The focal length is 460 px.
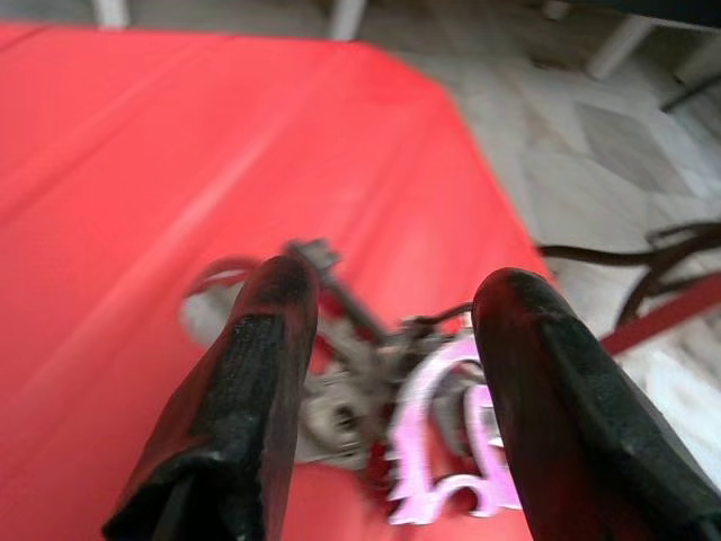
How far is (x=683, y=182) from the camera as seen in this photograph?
3.806 feet

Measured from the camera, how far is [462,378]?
15.4 centimetres

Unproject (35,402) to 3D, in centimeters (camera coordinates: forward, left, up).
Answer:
(12.1, 8.6, -3.5)

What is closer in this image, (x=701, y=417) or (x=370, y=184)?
(x=370, y=184)

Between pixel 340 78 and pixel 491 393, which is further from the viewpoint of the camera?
pixel 340 78

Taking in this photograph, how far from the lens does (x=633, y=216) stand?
39.87 inches

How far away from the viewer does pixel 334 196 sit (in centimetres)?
18.7

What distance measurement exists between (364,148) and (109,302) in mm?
122

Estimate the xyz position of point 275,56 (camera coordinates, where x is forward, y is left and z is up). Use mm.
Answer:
(216, 41, 101)

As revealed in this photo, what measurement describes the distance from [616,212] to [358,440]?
3.413ft

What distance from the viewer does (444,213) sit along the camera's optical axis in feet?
0.67

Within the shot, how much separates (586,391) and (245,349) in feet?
0.15

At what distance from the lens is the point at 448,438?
0.474 feet

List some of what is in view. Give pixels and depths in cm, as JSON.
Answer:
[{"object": "pink toothed tag", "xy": [433, 435], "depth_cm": 14.7}]

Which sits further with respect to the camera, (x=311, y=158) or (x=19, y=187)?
(x=311, y=158)

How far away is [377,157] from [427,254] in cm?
5.2

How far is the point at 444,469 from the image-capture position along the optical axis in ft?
0.47

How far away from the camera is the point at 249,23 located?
92.0 cm
